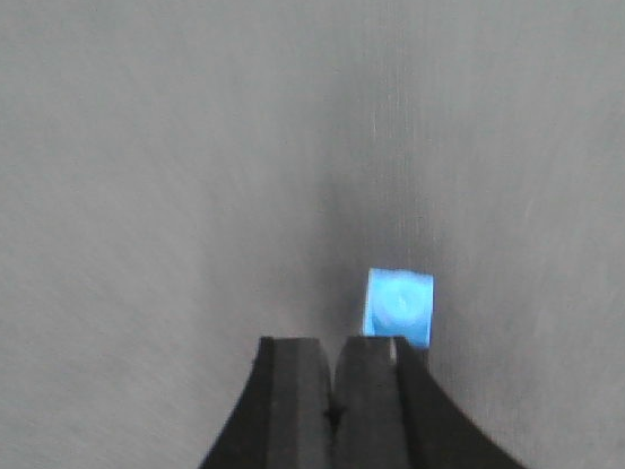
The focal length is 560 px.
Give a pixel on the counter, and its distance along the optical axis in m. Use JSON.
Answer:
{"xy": [141, 144], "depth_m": 0.332}

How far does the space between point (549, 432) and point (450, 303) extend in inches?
3.16

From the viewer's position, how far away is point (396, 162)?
1.060 ft

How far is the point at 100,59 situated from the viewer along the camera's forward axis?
35.1cm

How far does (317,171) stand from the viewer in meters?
0.324

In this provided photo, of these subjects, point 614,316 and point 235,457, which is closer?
point 235,457

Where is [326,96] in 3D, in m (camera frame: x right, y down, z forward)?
(0.008, -0.082, 0.332)

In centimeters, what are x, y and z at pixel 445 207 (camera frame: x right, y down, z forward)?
(7.6, -1.5, 31.6)

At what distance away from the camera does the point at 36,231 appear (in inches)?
12.70

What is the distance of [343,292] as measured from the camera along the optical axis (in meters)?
0.308

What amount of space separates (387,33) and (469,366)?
0.202m

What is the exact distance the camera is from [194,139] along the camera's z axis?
33.0cm

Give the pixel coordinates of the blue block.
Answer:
(401,306)

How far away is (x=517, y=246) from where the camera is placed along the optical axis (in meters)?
0.308

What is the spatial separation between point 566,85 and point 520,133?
0.139 feet

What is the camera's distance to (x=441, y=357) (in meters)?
0.298

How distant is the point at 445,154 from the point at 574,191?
7.4 centimetres

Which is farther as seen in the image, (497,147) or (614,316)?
(497,147)
